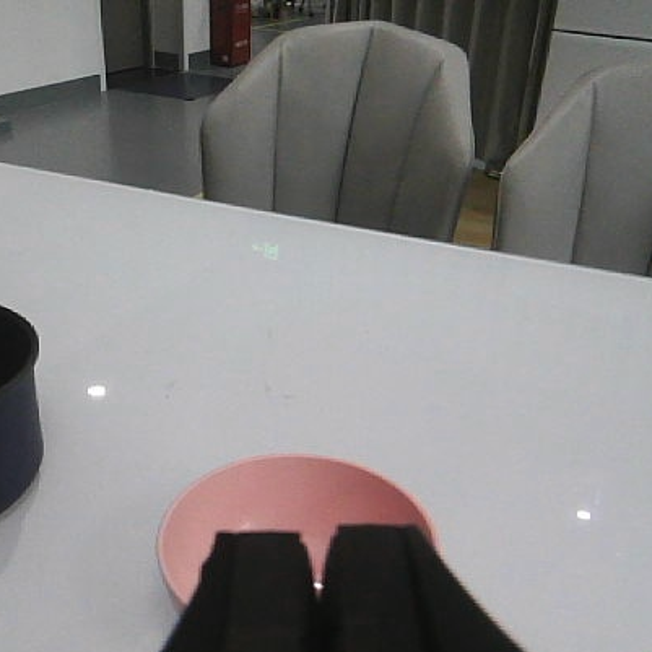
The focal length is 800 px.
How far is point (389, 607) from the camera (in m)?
0.094
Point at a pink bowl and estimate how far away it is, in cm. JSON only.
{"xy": [306, 495], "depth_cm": 43.5}
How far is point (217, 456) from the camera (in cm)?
53.8
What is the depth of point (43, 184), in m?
1.036
